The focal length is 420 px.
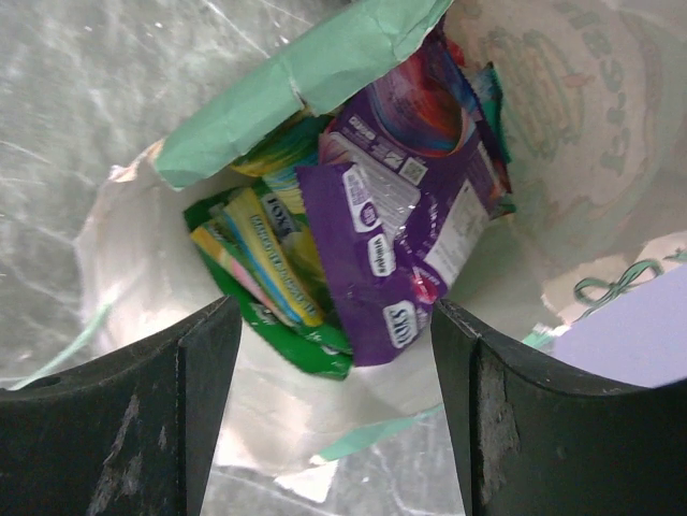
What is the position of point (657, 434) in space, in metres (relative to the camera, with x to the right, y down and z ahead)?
(0.033, 0.020, 0.046)

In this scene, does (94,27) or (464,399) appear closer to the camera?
(464,399)

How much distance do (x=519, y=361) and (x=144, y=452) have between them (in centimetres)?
7.7

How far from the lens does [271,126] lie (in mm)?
141

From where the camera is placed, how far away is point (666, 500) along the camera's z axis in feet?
0.148

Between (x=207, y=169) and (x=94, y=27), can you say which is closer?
(x=207, y=169)

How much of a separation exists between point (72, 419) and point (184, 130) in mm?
108

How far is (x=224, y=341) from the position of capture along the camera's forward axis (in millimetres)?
133

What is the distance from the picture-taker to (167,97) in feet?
0.923

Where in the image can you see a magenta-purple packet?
(397,230)

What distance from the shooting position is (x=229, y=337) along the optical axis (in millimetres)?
139

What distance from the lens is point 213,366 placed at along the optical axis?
12.2cm

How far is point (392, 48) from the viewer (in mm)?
130

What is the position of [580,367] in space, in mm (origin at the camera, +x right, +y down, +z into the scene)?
(320, 157, 585)

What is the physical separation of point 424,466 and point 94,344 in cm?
31.9

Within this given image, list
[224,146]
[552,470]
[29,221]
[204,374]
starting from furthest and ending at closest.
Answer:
1. [29,221]
2. [224,146]
3. [204,374]
4. [552,470]

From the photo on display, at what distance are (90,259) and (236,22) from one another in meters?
0.206

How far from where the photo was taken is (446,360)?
0.128 metres
